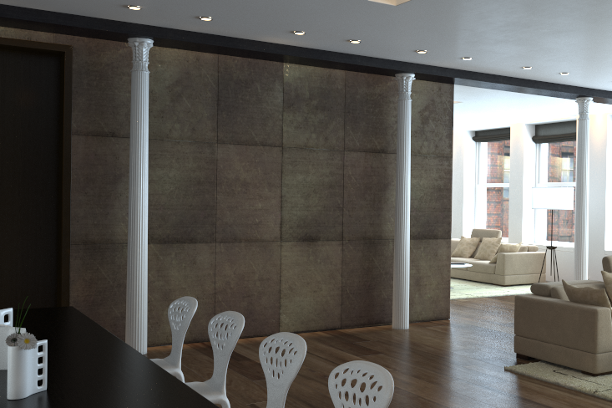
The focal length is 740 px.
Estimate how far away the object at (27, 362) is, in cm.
264.8
